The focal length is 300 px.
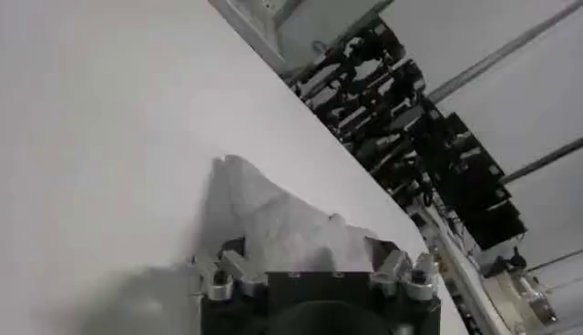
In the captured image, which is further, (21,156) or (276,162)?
(276,162)

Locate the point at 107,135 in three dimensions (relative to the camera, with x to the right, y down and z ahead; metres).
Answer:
(-0.114, -0.022, 0.184)

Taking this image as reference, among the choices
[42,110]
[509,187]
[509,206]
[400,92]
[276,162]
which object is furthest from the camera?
[509,187]

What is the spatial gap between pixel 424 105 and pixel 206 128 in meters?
1.404

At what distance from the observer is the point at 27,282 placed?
0.381 feet

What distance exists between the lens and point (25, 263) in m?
0.119

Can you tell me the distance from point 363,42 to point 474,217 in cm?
144.4

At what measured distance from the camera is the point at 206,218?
0.215 metres

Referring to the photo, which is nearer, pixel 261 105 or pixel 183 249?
pixel 183 249

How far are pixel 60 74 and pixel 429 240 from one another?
162.3 cm

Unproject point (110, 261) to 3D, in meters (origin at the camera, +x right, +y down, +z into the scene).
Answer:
(-0.089, 0.044, 0.146)

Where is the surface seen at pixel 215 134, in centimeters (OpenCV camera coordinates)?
(-7.3, -3.5, 28.6)

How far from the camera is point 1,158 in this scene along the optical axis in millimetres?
131

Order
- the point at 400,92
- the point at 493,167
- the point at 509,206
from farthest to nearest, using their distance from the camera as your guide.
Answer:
the point at 509,206, the point at 493,167, the point at 400,92

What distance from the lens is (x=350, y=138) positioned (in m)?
1.524

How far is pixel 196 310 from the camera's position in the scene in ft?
0.557

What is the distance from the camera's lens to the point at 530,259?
11.459 feet

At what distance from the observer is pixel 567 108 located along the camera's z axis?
6.856 feet

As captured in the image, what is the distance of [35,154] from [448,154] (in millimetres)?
1707

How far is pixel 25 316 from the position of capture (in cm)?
11.1

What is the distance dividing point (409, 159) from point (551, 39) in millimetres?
1130

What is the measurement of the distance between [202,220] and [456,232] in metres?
2.327

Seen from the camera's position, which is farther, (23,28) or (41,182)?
(23,28)
